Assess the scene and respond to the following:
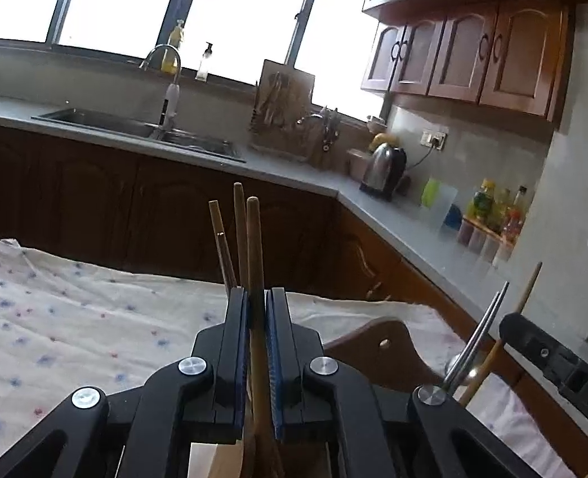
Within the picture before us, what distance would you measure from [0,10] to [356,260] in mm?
2210

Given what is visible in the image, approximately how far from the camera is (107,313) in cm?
35.0

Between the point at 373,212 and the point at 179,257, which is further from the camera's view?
the point at 179,257

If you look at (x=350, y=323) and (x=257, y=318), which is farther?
(x=350, y=323)

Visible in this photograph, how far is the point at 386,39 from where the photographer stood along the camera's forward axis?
1557 mm

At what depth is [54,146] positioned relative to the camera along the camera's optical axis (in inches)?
35.77

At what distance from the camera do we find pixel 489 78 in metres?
0.936

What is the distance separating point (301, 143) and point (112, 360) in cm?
140.1

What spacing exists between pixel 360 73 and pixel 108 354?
197.2 centimetres

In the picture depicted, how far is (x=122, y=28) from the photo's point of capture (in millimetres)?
1385

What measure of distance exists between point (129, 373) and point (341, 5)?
204.8cm

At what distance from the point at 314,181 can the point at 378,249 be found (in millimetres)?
431

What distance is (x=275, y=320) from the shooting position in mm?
106

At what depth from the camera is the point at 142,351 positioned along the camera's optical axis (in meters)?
0.325

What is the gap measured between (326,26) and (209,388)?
203.5cm

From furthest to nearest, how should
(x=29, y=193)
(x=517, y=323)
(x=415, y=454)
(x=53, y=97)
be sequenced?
1. (x=53, y=97)
2. (x=29, y=193)
3. (x=517, y=323)
4. (x=415, y=454)

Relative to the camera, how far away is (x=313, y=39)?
170.4 centimetres

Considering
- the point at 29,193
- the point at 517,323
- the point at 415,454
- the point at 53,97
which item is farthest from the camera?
the point at 53,97

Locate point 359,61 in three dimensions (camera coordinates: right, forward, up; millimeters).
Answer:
(406, 1814, 1020)

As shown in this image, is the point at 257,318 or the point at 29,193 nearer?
the point at 257,318

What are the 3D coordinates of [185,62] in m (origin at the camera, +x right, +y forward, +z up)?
(-0.525, 1.495, 0.872)

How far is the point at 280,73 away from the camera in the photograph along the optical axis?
140.9 centimetres

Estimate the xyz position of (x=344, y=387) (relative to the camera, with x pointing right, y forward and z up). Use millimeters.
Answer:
(13, 77, -36)
